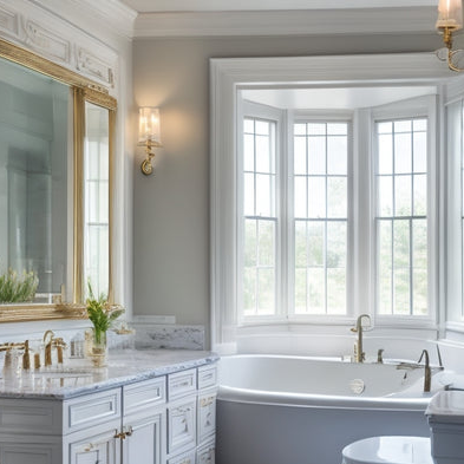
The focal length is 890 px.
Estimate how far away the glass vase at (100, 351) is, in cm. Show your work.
Edges: (99, 330), (99, 367)
Physical span ≈ 16.9 cm
Span in pixels = 367 - 330 = 37 px
Distance from the camera = focal length · physical span / span in pixels = 890 · 16.9 / 37 = 406.5 cm
